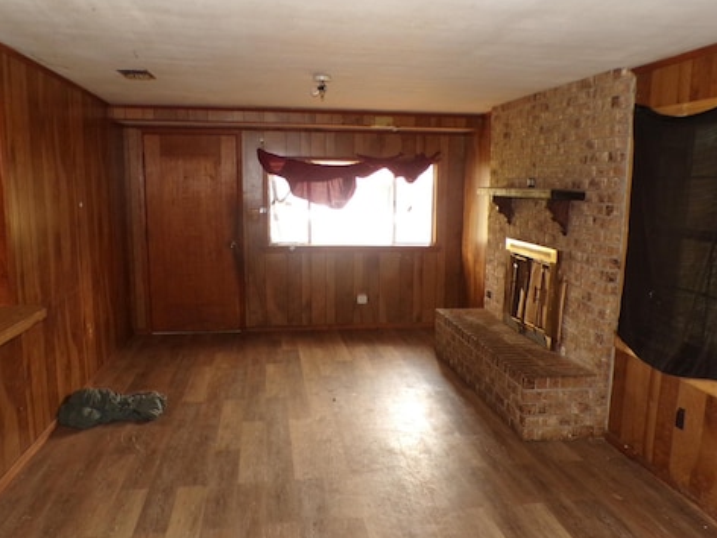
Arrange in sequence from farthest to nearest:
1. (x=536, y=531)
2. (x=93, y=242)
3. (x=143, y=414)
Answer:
(x=93, y=242) > (x=143, y=414) > (x=536, y=531)

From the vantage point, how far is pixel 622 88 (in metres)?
3.57

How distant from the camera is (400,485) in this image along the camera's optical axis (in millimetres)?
3223

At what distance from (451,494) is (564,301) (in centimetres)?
168

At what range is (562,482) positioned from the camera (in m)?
3.26

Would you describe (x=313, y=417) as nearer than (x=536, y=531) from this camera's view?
No

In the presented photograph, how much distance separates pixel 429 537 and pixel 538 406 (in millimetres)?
1335

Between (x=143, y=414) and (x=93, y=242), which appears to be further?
(x=93, y=242)

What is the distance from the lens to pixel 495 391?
4.22 meters

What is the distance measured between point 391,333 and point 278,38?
3.95 metres

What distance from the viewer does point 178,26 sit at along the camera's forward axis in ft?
9.37

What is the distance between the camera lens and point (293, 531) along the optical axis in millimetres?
2808

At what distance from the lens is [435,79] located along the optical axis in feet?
13.8

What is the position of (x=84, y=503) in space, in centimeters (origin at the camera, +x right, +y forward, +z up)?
(-135, 306, -115)

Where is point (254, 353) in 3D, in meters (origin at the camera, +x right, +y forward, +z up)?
(-0.95, 5.70, -0.78)

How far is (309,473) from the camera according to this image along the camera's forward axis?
3.36 metres

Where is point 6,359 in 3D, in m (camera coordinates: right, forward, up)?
(-1.85, 3.31, -0.48)

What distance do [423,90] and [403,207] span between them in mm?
2094

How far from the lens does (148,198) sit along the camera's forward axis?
6.23 m

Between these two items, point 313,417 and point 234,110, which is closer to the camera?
point 313,417

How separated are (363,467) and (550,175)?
244 cm

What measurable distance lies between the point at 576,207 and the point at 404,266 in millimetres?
2772

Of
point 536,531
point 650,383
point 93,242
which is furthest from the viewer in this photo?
point 93,242
